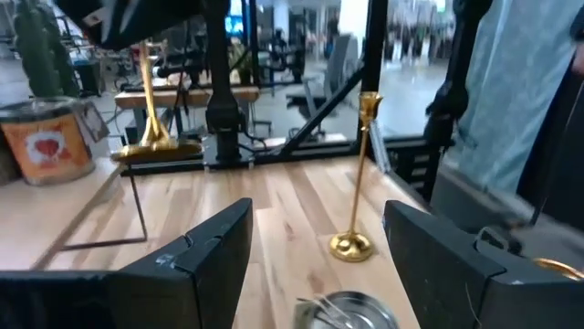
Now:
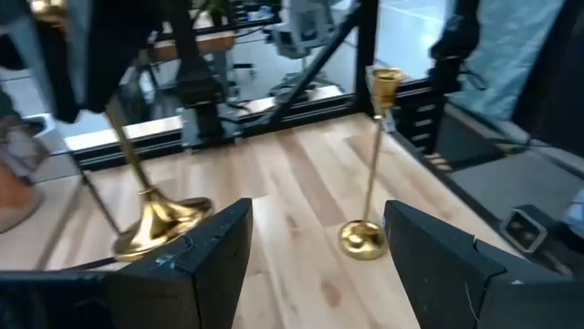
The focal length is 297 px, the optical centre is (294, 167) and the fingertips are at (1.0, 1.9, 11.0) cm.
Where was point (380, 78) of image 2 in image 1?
[365, 96]
